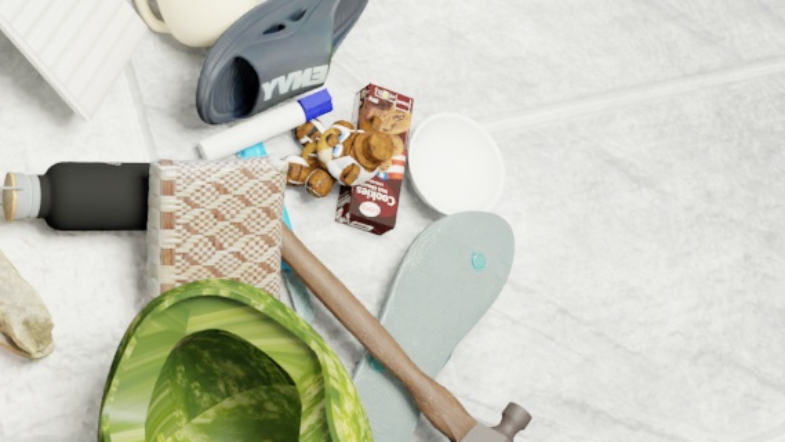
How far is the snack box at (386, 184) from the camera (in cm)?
125.4
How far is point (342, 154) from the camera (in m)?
1.164
